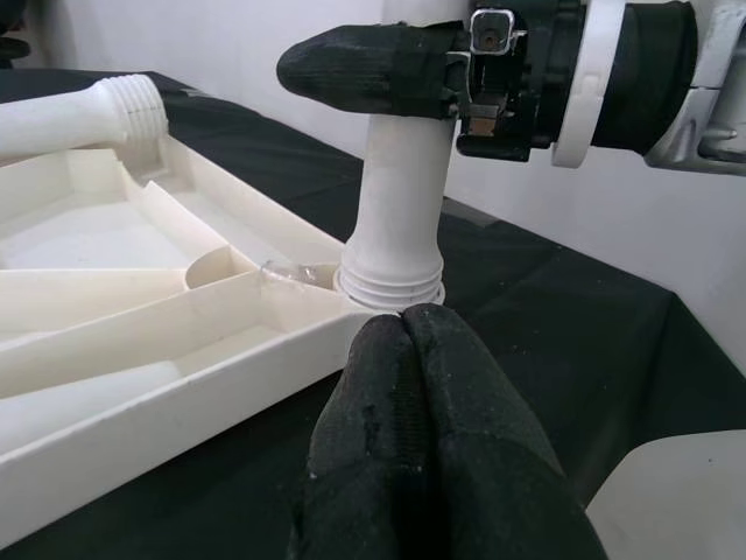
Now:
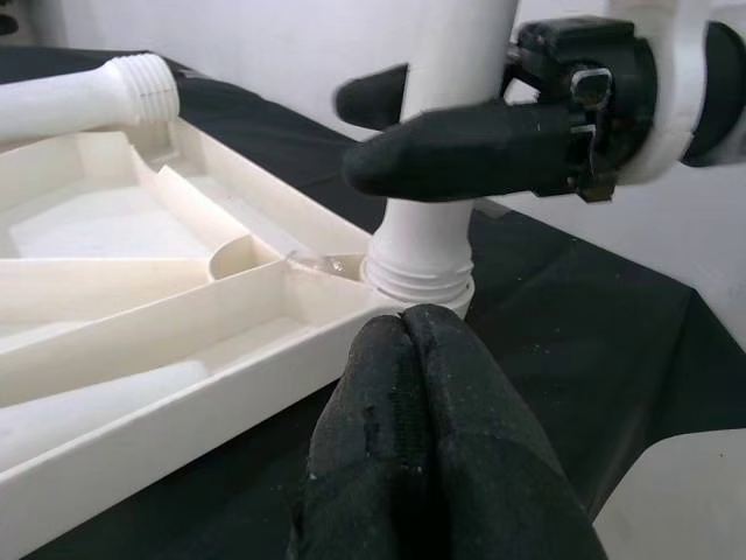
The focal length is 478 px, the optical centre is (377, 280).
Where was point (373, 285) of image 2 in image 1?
[345, 293]
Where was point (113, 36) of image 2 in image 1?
[119, 59]
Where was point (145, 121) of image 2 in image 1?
[132, 138]
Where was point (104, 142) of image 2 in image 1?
[93, 159]
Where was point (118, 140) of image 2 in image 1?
[106, 157]
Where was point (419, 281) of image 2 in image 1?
[389, 289]
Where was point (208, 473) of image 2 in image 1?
[175, 476]
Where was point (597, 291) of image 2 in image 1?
[579, 297]
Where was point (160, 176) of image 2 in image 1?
[145, 191]
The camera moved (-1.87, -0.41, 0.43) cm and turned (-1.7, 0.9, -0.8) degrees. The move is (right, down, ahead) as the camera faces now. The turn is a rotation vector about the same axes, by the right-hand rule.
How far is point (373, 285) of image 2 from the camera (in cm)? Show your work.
Match in image 1: (345, 293)
Lens distortion: small
With the camera's turn undone = (345, 293) rotated by (1.7, -0.9, 0.8) degrees = (337, 278)
Shift in x = 337 - 373 = -36 px
Pixels from centre = 337 - 377 = -40 px
Depth = (focal length * move right - pixels from centre * move ahead) / shift = (478 * (-1.87) - (-40) * 0.43) / (-36) = (-893.86 - (-17.2)) / (-36) = -876.66 / (-36) = 24.4 cm
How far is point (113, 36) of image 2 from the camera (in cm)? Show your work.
Match in image 1: (119, 59)
Lens distortion: small
With the camera's turn undone = (119, 59) rotated by (1.7, -0.9, 0.8) degrees = (109, 36)
Shift in x = 109 - 113 = -4 px, too small to triangulate
Depth by eye ≈ 84.1 cm
